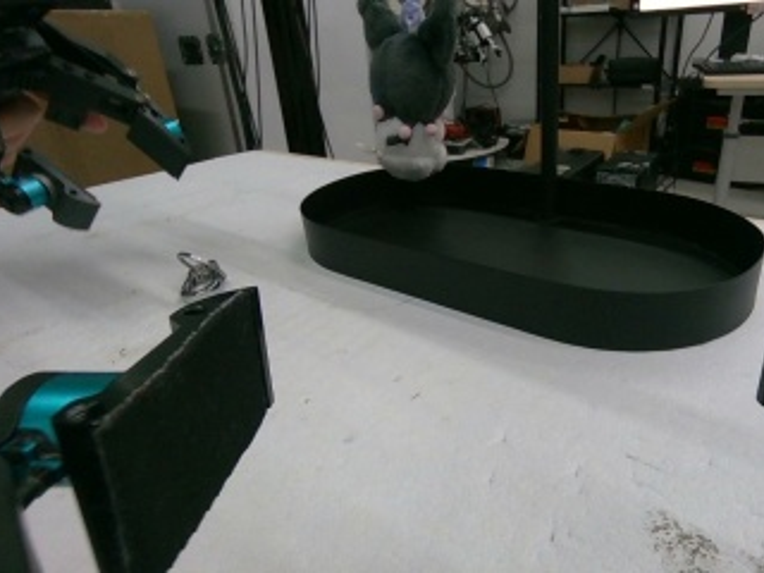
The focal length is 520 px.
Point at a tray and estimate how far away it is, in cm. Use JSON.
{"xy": [672, 313], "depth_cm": 21.8}
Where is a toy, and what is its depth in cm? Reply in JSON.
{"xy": [409, 82], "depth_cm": 34.8}
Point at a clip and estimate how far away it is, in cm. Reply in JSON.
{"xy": [196, 273], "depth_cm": 31.1}
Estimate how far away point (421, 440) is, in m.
0.185
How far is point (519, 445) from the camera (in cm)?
18.1
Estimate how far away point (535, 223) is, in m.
0.375
